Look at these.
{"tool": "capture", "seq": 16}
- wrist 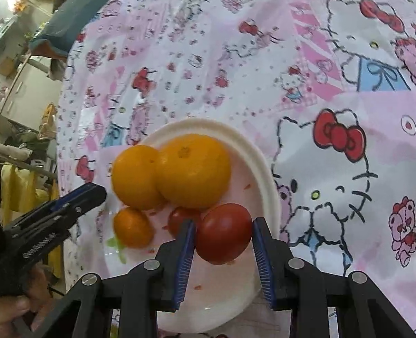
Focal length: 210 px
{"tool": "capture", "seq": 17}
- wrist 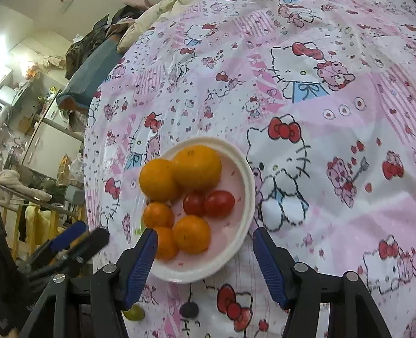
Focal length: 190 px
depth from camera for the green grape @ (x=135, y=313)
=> approximately 198 millimetres
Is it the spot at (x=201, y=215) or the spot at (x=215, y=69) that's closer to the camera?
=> the spot at (x=201, y=215)
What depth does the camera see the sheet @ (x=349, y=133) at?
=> approximately 156 millimetres
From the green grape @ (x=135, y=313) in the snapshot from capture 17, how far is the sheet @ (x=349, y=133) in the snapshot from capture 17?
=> approximately 361 millimetres
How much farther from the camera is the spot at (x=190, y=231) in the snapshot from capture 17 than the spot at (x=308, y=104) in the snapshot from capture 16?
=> 44 millimetres
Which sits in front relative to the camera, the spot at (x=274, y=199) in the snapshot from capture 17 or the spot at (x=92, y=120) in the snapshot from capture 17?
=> the spot at (x=274, y=199) in the snapshot from capture 17
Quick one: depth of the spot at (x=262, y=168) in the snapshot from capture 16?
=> approximately 152 millimetres
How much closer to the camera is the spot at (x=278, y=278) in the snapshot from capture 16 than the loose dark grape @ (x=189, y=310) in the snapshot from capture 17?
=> 105 millimetres
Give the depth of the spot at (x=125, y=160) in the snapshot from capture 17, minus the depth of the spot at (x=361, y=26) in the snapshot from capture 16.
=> 230 millimetres
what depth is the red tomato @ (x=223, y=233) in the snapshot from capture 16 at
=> approximately 113 millimetres
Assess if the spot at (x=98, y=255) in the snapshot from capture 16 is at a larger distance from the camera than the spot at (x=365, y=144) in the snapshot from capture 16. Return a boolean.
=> true
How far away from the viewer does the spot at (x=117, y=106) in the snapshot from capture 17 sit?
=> approximately 470 millimetres
